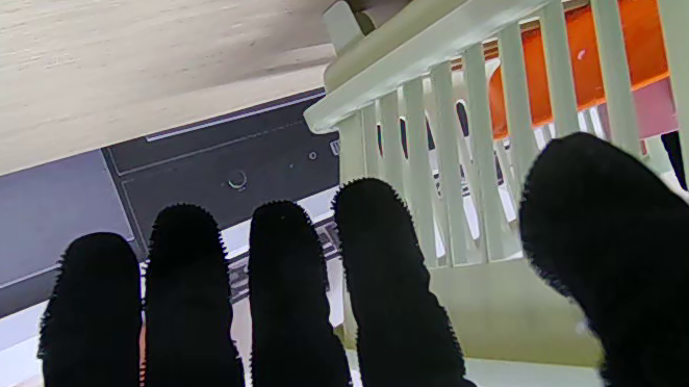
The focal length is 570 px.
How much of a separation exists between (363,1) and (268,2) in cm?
7.7

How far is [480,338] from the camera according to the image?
21.8 centimetres

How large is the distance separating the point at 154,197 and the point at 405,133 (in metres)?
0.320

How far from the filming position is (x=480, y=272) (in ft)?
0.739

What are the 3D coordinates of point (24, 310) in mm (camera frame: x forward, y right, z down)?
(441, -264, 96)

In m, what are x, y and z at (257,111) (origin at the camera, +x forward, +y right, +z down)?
(0.593, -0.092, -0.085)

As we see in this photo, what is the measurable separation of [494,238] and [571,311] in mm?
41

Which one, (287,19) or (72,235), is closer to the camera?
(287,19)

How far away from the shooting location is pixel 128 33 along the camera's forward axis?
0.860 feet

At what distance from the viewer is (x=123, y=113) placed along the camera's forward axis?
1.252 feet

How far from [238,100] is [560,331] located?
0.342 metres

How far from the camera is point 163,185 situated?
525 millimetres

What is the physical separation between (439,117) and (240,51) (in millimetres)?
153

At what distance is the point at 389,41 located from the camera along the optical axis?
275mm

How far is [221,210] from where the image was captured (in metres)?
0.557

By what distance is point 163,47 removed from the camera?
0.296 meters

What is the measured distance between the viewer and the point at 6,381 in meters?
0.425

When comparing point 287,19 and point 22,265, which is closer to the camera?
point 287,19

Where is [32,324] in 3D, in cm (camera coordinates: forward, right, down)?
(44.3, -25.8, 10.8)

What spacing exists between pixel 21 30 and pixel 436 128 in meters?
0.177

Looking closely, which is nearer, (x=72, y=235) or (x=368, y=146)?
(x=368, y=146)
